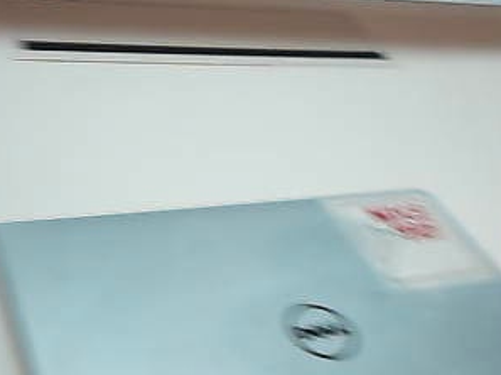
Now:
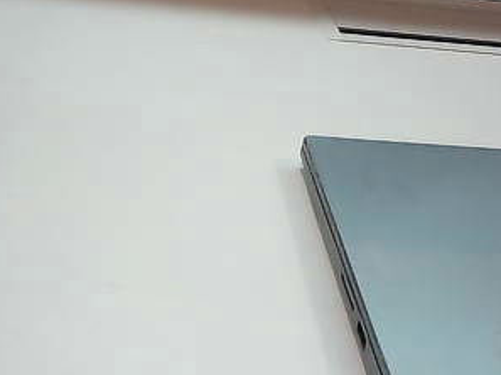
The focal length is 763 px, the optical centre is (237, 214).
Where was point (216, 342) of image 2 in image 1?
out of view
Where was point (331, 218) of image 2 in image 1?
[22, 340]
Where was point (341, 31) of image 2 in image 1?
[21, 46]
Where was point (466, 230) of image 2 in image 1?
[156, 326]
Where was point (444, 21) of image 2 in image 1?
[130, 21]
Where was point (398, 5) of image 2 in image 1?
[82, 3]
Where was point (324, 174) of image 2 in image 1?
[12, 280]
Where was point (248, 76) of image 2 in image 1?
out of view
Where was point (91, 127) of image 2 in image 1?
out of view
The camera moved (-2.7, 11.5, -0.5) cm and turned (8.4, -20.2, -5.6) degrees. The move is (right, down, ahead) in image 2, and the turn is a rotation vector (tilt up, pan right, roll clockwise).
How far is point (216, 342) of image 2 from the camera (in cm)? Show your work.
In image 1: out of view, so can't triangulate
Estimated depth ≈ 33.4 cm
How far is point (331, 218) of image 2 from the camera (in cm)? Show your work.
In image 1: (22, 340)
Lens distortion: small
Without the rotation = (22, 340) rotated by (-8.4, 20.2, 5.6) degrees = (277, 444)
Parallax in y = 444 - 218 = 226 px
Pixels from centre = 444 - 214 = 230 px
Depth = (focal length * move down - pixels from centre * move ahead) / parallax = (763 * 11.5 - 230 * (-0.5)) / 226 = (8774.5 - (-115)) / 226 = 8889.5 / 226 = 39.3 cm
